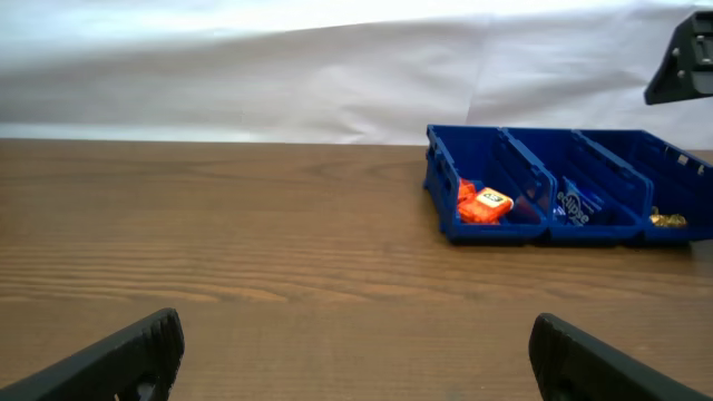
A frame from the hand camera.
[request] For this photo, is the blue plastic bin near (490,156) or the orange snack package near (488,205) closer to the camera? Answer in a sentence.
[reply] From the camera's viewpoint, the closer of the blue plastic bin near (490,156) and the orange snack package near (488,205) is the orange snack package.
